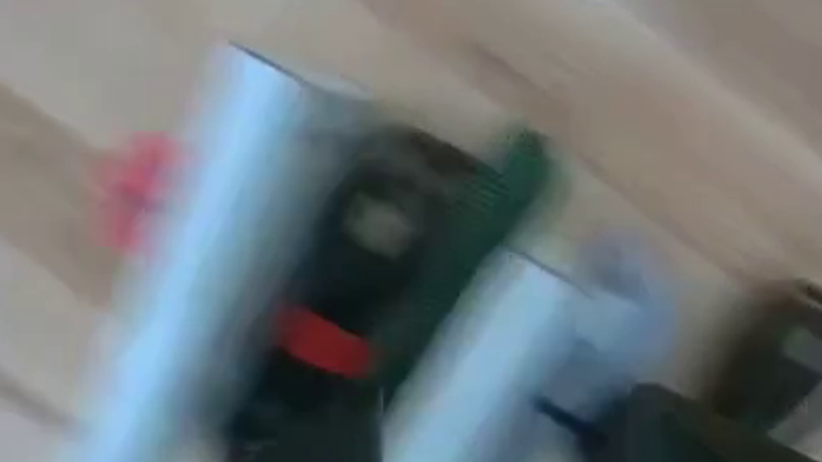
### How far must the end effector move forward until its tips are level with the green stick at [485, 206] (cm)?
9.8 cm.

